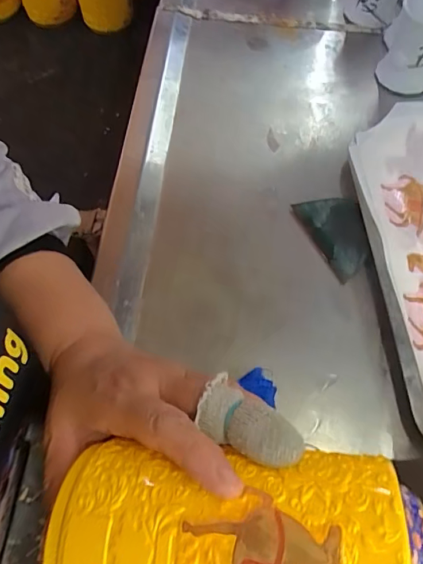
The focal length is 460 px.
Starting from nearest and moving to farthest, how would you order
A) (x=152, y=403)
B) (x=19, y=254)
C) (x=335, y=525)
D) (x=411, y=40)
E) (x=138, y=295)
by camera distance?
1. (x=335, y=525)
2. (x=152, y=403)
3. (x=19, y=254)
4. (x=138, y=295)
5. (x=411, y=40)

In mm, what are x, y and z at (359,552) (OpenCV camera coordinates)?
(57, 103, 186)

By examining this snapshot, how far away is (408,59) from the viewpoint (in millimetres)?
451

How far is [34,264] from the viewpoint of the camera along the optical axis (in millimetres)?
337

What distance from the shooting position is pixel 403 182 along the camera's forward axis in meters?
0.425

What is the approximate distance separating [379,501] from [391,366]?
181 millimetres

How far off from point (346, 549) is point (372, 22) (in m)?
0.535

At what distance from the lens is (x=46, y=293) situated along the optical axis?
0.327 meters

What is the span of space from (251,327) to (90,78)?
0.568 metres

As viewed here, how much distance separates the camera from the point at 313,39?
52.8 centimetres

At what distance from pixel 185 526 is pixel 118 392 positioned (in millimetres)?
76

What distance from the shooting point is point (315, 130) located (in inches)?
18.07

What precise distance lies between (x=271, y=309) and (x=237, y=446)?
0.175 m

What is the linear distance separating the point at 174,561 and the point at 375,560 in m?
0.079

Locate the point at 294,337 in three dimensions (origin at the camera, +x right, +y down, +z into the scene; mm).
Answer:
(67, 44, 375)

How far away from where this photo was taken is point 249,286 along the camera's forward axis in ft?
1.289

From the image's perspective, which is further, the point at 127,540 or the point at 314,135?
the point at 314,135

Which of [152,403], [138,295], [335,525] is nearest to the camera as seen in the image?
[335,525]

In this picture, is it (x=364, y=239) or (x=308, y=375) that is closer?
(x=308, y=375)

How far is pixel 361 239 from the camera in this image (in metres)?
0.398

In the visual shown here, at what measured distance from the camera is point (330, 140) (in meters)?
0.449

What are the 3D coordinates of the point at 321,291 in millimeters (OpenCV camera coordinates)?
(92, 7, 390)
